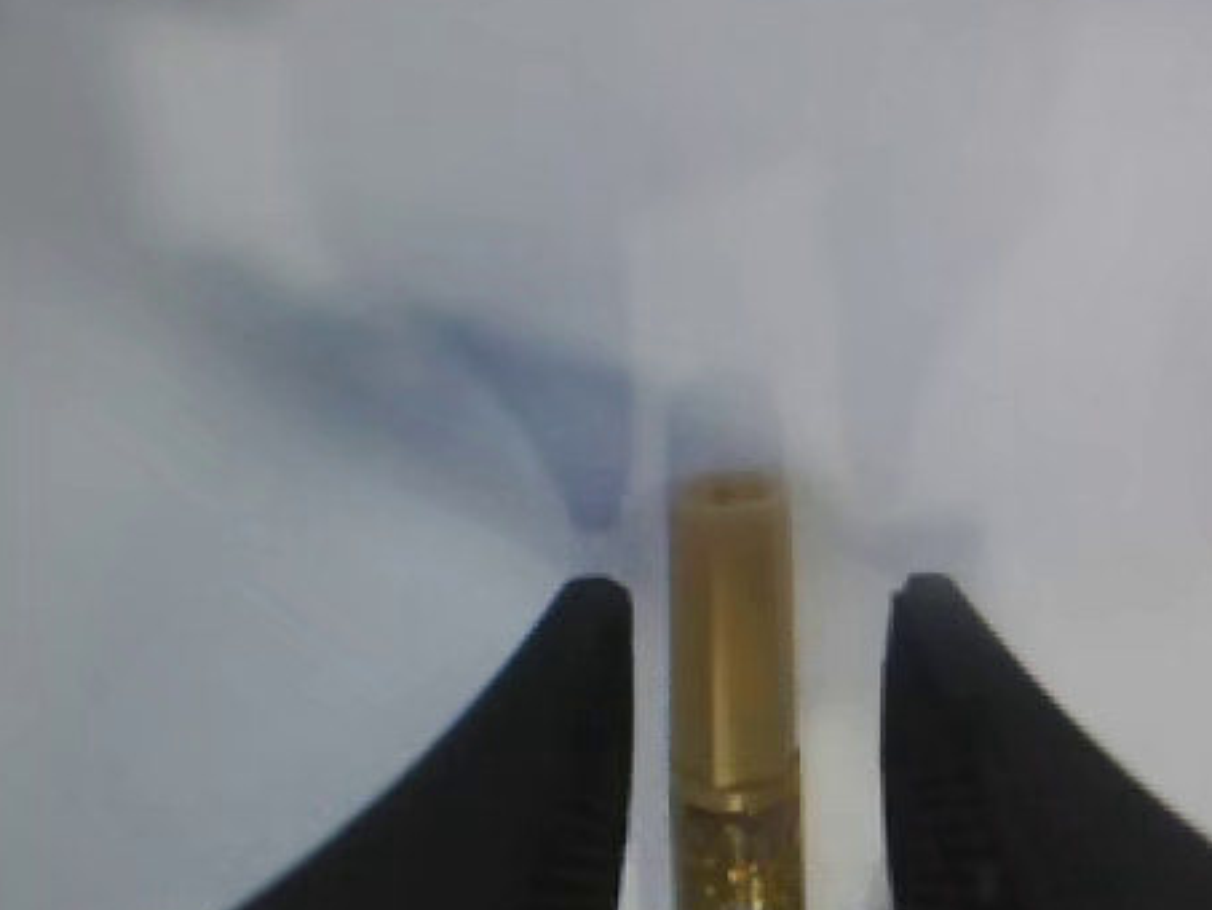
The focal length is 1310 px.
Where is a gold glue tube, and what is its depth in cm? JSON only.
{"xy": [731, 574], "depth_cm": 13.1}
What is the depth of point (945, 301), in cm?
13.6
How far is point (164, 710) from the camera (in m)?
0.139
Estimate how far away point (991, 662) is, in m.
0.100
